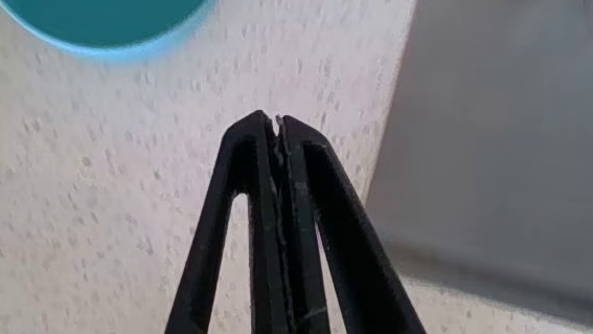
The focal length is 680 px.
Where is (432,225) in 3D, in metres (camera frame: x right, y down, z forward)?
(0.079, 0.035, 0.415)

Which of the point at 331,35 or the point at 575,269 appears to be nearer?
the point at 331,35

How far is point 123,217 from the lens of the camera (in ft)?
1.13

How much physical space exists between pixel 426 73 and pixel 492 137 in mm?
57

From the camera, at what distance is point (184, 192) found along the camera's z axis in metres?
0.35

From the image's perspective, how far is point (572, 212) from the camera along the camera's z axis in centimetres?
44.0

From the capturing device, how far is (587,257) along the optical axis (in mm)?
432

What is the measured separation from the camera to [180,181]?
1.144ft

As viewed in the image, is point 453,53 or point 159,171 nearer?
point 159,171

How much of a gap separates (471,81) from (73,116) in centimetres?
24.8

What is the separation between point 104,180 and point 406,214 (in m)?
0.18

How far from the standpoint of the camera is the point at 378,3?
0.37 m

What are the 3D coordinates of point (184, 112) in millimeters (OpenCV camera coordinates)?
(-59, -29, 350)

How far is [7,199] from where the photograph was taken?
0.34 metres

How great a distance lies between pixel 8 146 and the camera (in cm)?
33.6

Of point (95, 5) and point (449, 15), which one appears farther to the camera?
point (449, 15)

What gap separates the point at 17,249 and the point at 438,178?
0.811ft

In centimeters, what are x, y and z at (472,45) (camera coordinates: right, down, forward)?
(11.1, -7.8, 44.9)

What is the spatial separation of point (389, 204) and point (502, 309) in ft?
0.28

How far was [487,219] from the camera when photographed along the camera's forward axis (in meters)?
0.42

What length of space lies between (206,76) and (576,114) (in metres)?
0.26
